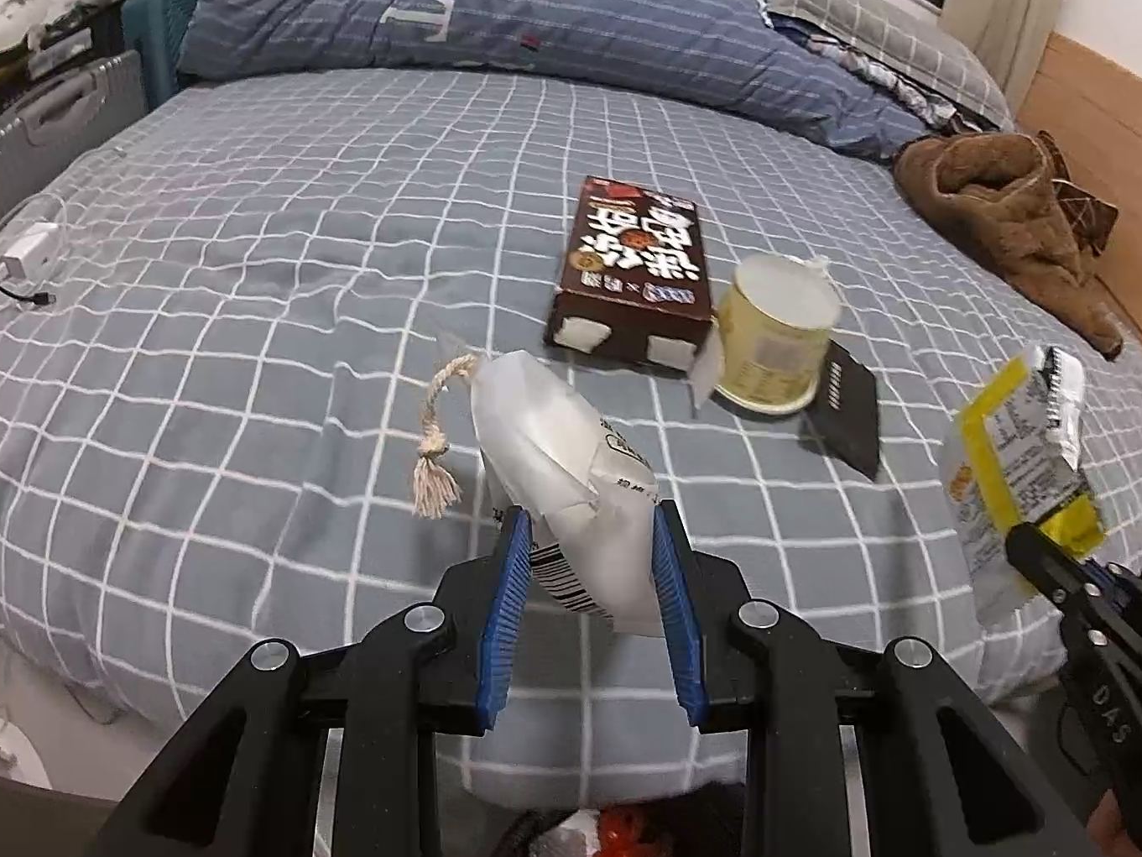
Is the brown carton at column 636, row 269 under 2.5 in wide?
no
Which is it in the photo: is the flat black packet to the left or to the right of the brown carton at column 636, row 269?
right
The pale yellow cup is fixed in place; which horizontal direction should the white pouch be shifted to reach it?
right
